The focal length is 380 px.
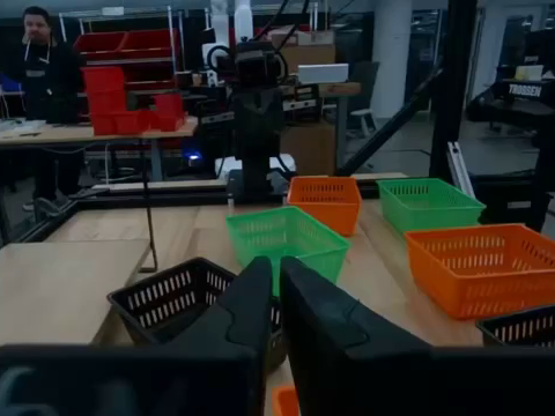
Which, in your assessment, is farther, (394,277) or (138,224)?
(138,224)

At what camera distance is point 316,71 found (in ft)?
7.400

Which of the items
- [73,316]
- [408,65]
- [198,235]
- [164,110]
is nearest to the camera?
[73,316]

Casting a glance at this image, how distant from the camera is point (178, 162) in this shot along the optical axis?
3.684m

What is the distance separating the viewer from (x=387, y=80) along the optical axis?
4.520 meters

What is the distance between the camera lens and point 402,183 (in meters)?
0.684

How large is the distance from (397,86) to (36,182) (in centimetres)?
403.0

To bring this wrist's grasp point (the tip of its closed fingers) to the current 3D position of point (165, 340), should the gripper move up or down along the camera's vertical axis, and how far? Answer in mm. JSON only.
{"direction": "down", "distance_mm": 112}

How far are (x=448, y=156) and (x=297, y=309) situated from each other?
73.7 centimetres

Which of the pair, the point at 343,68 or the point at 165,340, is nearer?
the point at 165,340

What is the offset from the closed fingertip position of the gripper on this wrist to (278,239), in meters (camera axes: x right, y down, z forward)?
(-0.001, 0.027, 0.449)

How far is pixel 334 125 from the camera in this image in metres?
2.487

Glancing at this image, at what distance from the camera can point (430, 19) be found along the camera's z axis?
4.380 m

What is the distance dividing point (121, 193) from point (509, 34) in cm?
506.7

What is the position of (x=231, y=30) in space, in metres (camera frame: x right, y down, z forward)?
(-0.308, -1.181, 2.476)

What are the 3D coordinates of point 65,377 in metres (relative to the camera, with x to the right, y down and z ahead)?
(-0.019, 0.015, 0.032)

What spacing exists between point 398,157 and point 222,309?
14.334 feet

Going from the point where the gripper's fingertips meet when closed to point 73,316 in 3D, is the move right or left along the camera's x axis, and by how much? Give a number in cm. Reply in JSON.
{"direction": "left", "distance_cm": 18.7}

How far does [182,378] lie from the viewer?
0.033m

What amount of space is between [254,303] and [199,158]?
12.037ft

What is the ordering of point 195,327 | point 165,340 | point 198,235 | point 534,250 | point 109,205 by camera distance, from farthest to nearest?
point 109,205 → point 198,235 → point 534,250 → point 165,340 → point 195,327

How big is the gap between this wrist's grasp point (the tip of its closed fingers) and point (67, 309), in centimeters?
30.8

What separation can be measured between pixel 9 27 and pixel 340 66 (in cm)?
413.4

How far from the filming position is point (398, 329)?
0.067m

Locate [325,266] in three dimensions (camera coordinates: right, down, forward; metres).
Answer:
(0.054, 0.067, 0.433)

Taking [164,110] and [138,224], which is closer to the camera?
[138,224]

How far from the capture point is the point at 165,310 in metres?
0.387
